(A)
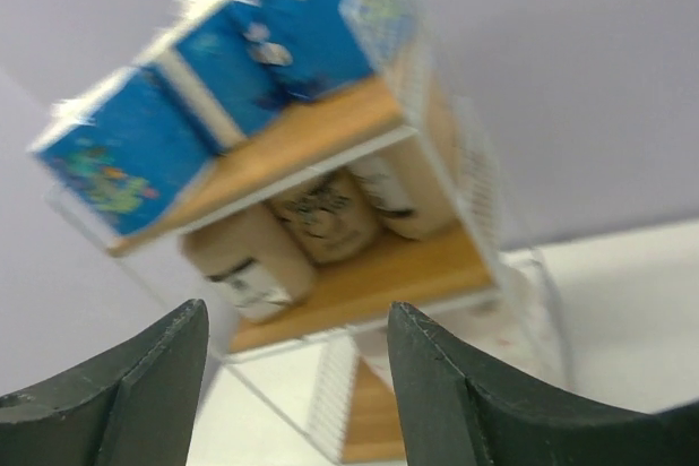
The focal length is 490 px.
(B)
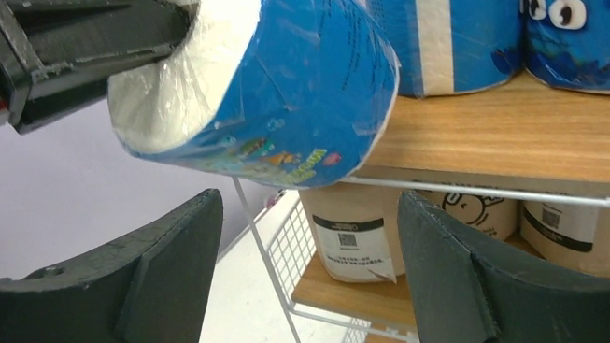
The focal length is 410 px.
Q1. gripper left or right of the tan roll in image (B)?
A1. left

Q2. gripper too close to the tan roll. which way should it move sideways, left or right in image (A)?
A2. right

